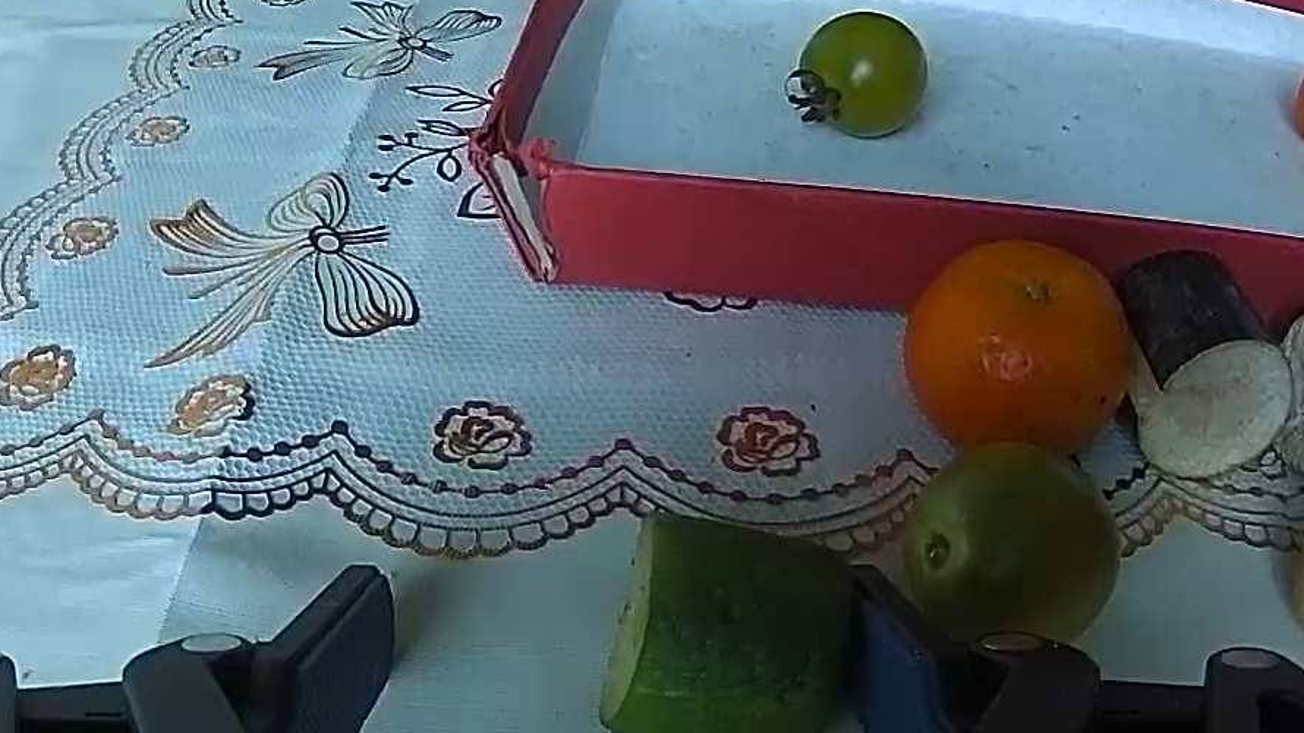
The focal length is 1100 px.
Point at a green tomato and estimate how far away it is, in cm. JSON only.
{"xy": [856, 79], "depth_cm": 27.4}
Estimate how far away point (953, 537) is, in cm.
15.6
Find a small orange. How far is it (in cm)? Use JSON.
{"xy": [1019, 337], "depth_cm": 18.4}
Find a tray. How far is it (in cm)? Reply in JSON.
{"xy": [1108, 87], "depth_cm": 32.3}
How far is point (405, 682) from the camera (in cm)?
15.9
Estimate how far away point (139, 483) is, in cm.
18.8
